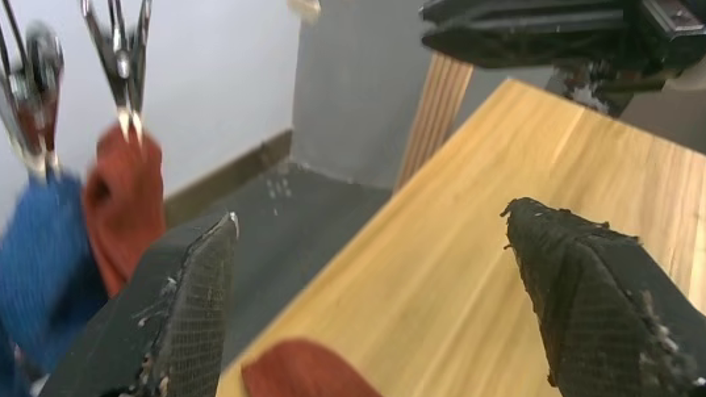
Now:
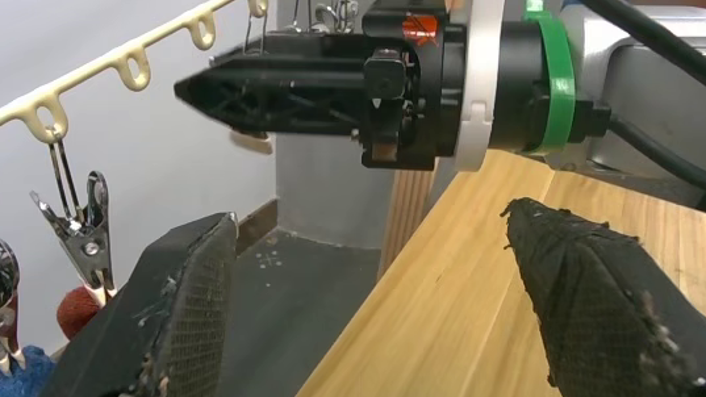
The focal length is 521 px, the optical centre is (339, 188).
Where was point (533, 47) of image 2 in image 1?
moved
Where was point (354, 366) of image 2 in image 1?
[366, 267]
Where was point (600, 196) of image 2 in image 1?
[626, 140]
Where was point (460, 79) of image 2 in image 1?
moved
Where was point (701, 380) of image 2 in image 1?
on the gripper
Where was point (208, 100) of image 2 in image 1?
moved
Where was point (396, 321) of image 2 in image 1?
[411, 231]
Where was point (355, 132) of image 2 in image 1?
moved
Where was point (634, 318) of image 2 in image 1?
on the gripper
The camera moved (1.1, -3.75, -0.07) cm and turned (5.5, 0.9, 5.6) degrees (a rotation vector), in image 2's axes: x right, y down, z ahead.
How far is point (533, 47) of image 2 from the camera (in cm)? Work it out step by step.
In image 1: it moved, so can't triangulate
Depth ≈ 16.7 cm
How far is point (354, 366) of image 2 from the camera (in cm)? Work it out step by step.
In image 1: (366, 267)
Lens distortion: small
Without the rotation = (366, 267) rotated by (-5.5, -0.9, -5.6) degrees = (368, 316)
Shift in y = 316 - 366 = -50 px
Pixels from centre = 316 - 188 = 128 px
Depth = (focal length * move down - pixels from centre * move ahead) / shift = (521 * (-3.75) - 128 * (-0.07)) / (-50) = (-1953.75 - (-8.96)) / (-50) = -1944.79 / (-50) = 38.9 cm
